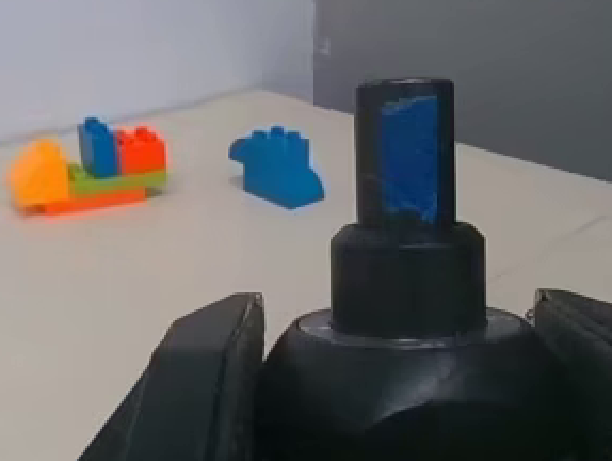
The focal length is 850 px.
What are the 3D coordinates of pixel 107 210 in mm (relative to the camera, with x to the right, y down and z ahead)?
(-131, -14, 580)

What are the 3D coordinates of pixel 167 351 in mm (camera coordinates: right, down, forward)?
(-13, 11, 82)

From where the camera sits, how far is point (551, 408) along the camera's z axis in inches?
3.18

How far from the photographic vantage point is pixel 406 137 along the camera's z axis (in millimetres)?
81

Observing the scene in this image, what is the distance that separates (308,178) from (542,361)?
50.5 centimetres

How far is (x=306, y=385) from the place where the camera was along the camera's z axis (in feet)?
0.271

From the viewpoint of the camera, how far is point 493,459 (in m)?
0.077

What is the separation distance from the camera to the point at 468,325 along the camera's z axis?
8.4 centimetres

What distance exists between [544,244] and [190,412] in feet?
1.604

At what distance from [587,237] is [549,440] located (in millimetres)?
496

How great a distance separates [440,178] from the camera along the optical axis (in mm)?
82

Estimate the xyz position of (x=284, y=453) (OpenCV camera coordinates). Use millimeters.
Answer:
(-2, 21, 82)

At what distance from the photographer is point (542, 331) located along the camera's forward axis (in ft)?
0.306

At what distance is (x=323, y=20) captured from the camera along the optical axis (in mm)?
997

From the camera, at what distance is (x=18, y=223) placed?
0.556 metres
